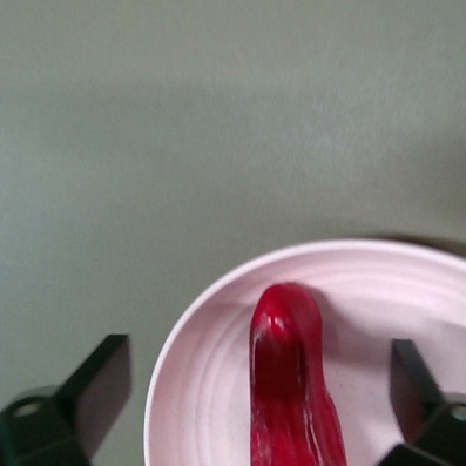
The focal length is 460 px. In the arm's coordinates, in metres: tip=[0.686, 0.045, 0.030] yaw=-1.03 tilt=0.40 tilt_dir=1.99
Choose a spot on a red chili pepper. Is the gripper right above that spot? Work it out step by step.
Red chili pepper: pixel (297, 436)
Where the gripper would land: (260, 366)
Gap right in the image ≈ 0.018 m
Gap up in the image ≈ -0.018 m
Image right, in the arm's axes = (cos(yaw), sin(yaw)) = (cos(-1.03), sin(-1.03)) = (0.515, -0.857)
Image up, in the arm's axes = (-sin(yaw), cos(yaw)) = (0.857, 0.515)
Move = gap right × image right + gap up × image up = 0.018 × (0.515, -0.857) + (-0.018) × (0.857, 0.515) = (-0.006, -0.025) m
Target = tip + move = (0.686, 0.045) + (-0.006, -0.025) = (0.680, 0.020) m
Length of the move = √((-0.006)² + (-0.025)²) = 0.026 m
Lined up (within 0.02 m)? 0.026 ≥ 0.02, so no
